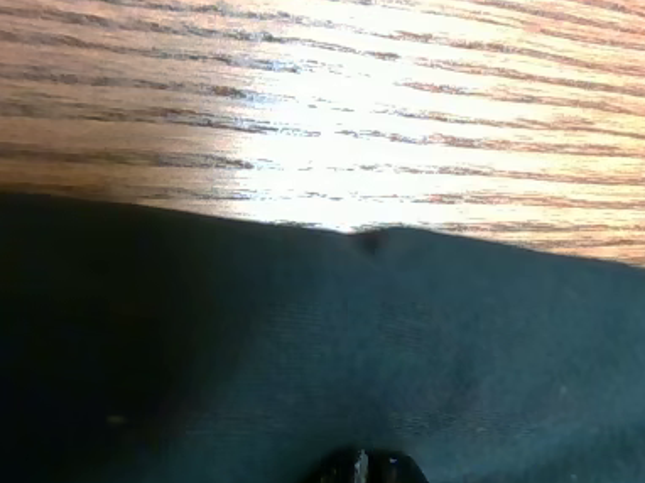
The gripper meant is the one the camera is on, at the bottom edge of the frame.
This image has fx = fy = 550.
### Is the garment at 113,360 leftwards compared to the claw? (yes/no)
yes

